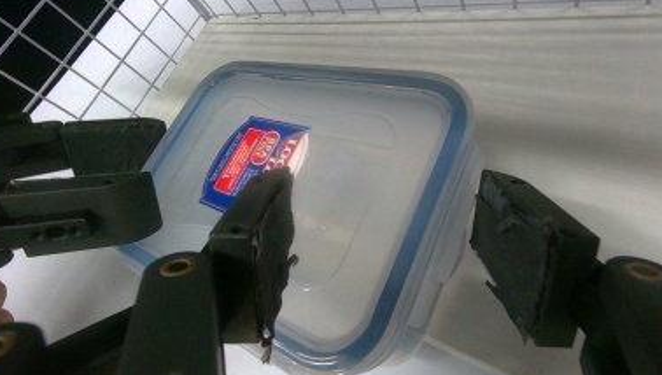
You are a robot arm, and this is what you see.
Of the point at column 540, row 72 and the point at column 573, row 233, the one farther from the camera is the point at column 540, row 72.
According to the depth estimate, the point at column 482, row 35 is 21.5 cm from the camera.
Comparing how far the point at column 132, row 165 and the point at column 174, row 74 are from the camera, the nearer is the point at column 132, row 165.
